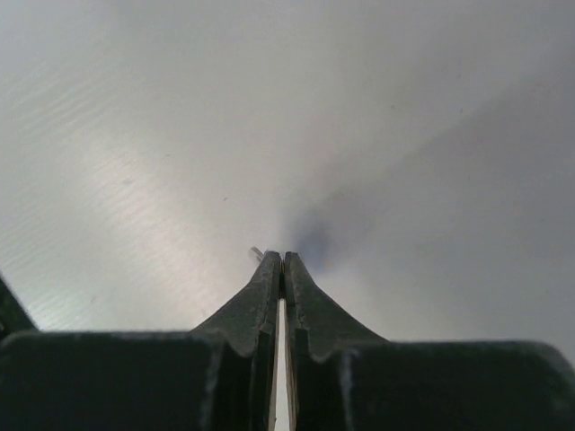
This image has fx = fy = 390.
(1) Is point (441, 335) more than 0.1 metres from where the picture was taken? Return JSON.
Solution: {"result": true}
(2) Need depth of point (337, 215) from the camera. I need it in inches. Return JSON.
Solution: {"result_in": 7.8}
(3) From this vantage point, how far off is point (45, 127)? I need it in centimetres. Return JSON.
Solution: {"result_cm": 20.4}
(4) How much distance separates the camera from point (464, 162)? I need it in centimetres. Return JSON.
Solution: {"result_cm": 19.1}
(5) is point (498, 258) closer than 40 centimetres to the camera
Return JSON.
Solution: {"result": true}
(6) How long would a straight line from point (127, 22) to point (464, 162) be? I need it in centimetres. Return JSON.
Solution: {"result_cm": 18.4}
